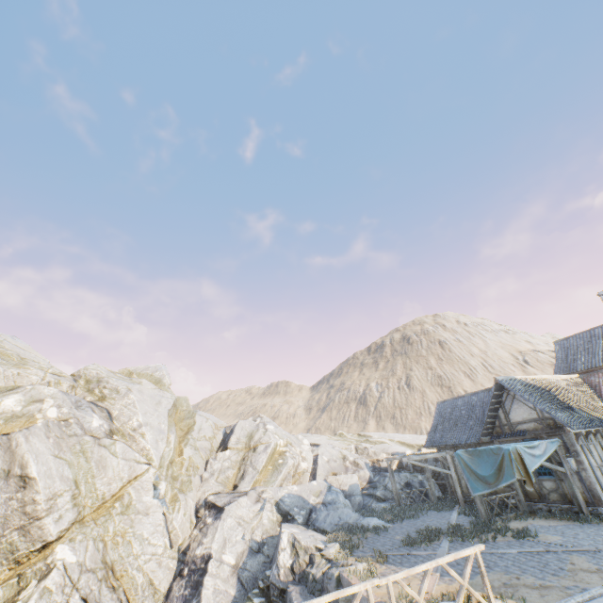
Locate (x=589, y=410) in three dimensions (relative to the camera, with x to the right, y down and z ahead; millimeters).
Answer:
(14969, 5659, 15680)

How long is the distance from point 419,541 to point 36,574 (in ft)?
51.0

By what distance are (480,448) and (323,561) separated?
8695 mm

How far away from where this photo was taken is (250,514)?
17344 millimetres

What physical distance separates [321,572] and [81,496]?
1214 cm

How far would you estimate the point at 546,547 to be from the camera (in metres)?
10.4

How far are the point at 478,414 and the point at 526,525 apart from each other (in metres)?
7.26

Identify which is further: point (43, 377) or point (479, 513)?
point (43, 377)

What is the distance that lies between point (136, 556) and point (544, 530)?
1832cm

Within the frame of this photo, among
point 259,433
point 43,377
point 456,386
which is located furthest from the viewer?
point 456,386

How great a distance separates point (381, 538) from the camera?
14.0 meters

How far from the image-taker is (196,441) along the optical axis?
2306 centimetres

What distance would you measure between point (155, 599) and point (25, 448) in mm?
9383

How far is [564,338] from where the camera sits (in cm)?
2497

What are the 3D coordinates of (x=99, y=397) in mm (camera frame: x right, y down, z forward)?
(-13982, 6616, 20859)

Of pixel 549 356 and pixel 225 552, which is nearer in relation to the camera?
pixel 225 552

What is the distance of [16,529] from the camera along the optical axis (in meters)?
12.6

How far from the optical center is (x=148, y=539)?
15.5 meters

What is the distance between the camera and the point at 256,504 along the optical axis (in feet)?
58.9

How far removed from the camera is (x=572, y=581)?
7.95 m

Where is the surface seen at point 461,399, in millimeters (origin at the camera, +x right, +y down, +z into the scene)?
(11670, 7126, 22031)

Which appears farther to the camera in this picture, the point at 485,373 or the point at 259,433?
the point at 485,373

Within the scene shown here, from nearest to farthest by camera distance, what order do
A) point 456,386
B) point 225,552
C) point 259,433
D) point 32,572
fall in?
point 32,572 < point 225,552 < point 259,433 < point 456,386
